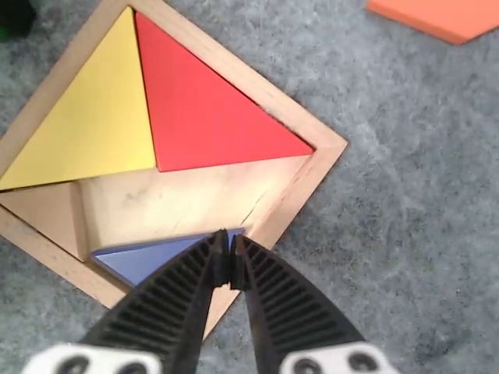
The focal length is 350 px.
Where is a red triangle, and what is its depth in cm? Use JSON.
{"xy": [205, 122], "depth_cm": 15.6}
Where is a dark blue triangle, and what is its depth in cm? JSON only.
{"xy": [132, 262], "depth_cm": 15.9}
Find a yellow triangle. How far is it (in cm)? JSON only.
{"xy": [94, 134], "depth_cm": 15.4}
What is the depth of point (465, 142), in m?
0.172
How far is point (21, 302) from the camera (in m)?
0.166
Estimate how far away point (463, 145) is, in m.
0.172
